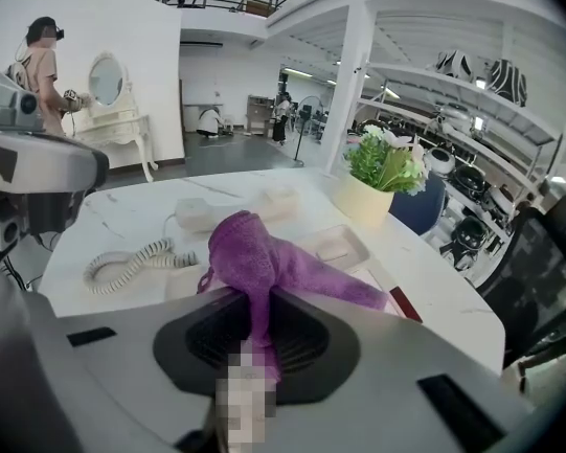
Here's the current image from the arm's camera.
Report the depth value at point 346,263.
15.2 centimeters
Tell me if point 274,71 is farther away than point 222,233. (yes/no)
yes
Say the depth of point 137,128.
109.1 centimeters
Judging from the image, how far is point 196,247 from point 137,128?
201.4 centimeters
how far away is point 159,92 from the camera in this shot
116.2 centimeters
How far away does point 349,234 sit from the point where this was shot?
17.7 centimeters
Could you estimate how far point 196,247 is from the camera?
19.9 centimeters
